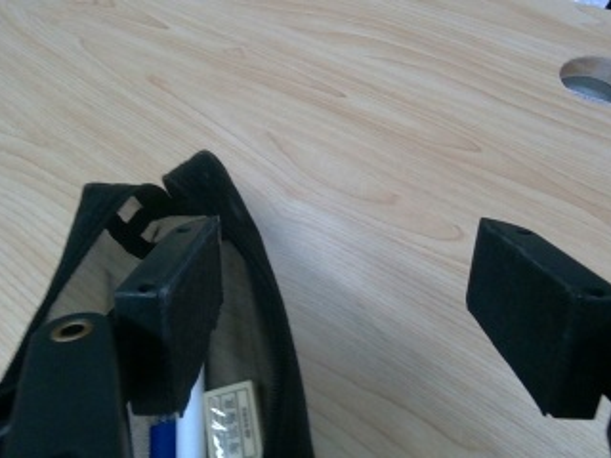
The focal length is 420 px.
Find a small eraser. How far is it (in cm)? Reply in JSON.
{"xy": [230, 405], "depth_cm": 18.2}
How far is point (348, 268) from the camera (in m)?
0.221
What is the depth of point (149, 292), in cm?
6.9
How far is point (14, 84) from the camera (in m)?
0.328
